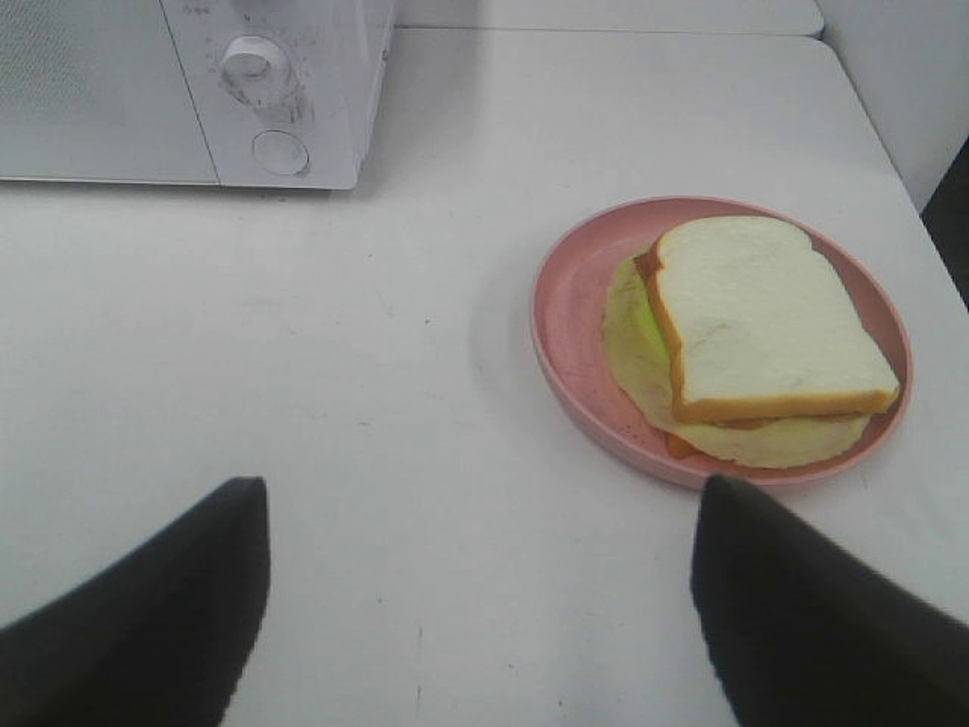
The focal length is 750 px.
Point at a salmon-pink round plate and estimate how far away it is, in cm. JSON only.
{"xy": [577, 271], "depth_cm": 47.4}
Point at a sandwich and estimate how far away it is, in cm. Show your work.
Position in the image: (738, 344)
Opposite edges: (670, 231), (805, 464)
Size in pixels = sqrt((805 - 670)^2 + (464 - 231)^2) = 269 px
Physical size ≈ 14.9 cm
Depth = focal length * physical size / size in pixels = 750 * 14.9 / 269 = 41.5 cm
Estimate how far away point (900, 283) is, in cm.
49.0
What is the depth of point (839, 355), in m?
0.386
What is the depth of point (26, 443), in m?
0.407
